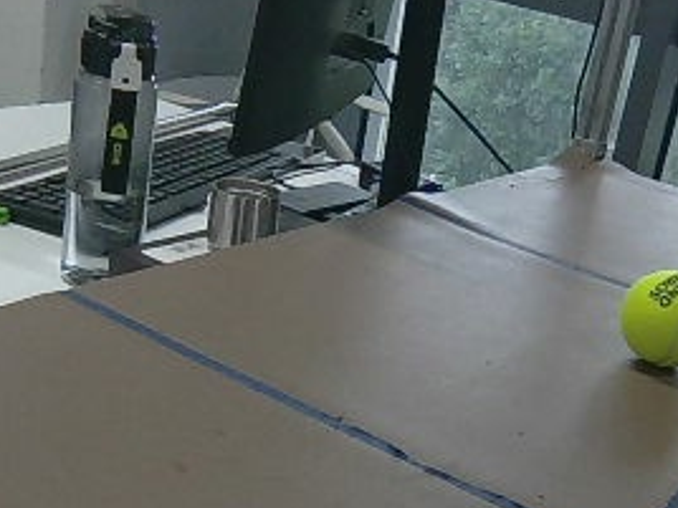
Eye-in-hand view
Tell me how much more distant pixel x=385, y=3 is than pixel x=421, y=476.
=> 682 mm
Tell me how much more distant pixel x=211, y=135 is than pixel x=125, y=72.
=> 559 mm
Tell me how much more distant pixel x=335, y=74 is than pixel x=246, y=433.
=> 582 mm
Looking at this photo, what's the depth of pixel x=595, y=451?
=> 663 mm
